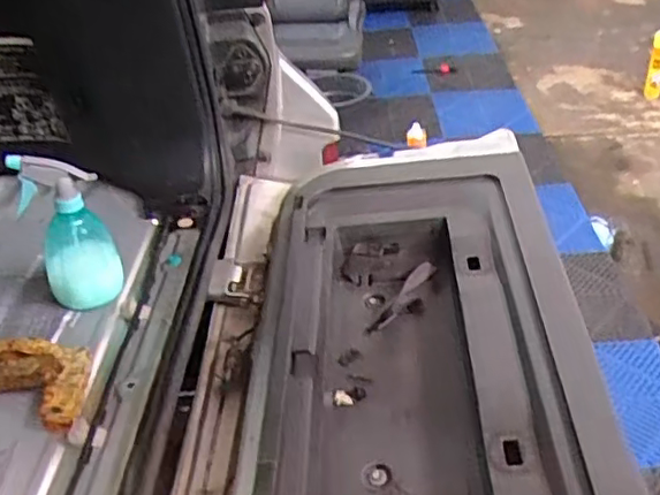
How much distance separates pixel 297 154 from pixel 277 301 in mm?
351

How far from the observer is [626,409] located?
1689 mm

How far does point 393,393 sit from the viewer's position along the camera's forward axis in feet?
2.498

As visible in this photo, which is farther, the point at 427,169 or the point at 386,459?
the point at 427,169

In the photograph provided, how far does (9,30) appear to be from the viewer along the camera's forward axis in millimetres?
952

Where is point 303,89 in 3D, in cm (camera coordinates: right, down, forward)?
(-4.0, -24.0, 106.1)

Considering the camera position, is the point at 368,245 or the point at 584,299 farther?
the point at 584,299

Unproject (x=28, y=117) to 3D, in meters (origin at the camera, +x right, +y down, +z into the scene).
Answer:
(-0.447, -0.192, 1.045)

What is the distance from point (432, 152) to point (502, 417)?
1.538ft

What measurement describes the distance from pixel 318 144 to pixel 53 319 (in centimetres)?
48.1

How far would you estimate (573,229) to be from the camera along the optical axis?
2.251 meters

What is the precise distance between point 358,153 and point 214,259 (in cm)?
28.8

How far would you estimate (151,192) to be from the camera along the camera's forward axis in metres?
1.057

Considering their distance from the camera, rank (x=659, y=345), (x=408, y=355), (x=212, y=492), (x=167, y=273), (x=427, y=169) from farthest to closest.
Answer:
(x=659, y=345), (x=427, y=169), (x=167, y=273), (x=408, y=355), (x=212, y=492)

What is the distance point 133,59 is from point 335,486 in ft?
1.942

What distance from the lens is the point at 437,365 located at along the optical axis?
0.787 meters

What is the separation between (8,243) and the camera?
967mm

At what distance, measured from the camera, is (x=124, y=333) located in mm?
811

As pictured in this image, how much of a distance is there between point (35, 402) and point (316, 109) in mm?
585

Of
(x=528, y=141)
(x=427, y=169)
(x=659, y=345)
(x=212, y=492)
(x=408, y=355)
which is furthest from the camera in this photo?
(x=528, y=141)

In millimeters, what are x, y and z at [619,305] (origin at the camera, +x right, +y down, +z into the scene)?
(811, 163, 1953)

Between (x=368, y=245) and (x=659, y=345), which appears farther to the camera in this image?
(x=659, y=345)

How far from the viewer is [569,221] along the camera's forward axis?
2282 millimetres
